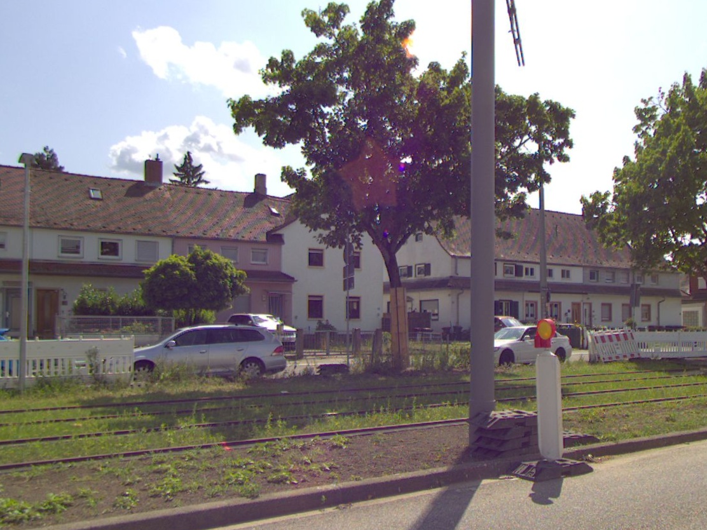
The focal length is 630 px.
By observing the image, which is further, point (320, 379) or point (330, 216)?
point (330, 216)

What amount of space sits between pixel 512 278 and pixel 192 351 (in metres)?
33.3

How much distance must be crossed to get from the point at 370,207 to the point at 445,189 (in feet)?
7.46

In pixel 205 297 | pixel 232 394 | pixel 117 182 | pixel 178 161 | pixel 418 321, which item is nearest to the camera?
pixel 232 394

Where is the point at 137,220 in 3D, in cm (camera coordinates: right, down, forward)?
(-1106, -216, 3251)

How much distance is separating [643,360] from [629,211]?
5714 millimetres

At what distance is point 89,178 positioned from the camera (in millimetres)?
34692

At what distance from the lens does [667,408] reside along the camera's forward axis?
9420 mm

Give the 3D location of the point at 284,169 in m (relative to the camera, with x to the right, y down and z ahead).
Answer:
(-2.07, -2.75, 19.09)

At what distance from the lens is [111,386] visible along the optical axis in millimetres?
12686

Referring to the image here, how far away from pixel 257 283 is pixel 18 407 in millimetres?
24438

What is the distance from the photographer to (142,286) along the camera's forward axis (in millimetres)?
23588

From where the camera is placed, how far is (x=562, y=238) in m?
50.2

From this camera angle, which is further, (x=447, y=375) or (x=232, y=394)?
(x=447, y=375)

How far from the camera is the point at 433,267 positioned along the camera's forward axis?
4308 cm

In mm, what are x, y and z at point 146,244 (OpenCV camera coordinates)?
(-10497, -974, 32127)

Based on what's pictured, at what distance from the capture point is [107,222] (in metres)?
31.5

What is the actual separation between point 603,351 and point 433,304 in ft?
72.4

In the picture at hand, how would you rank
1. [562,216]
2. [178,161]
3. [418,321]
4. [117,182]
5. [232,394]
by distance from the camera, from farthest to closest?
1. [178,161]
2. [562,216]
3. [418,321]
4. [117,182]
5. [232,394]

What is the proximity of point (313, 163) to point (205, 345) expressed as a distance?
586 centimetres

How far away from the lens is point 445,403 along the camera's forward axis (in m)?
10.5

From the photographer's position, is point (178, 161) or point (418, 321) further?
point (178, 161)

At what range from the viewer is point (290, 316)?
3570 cm
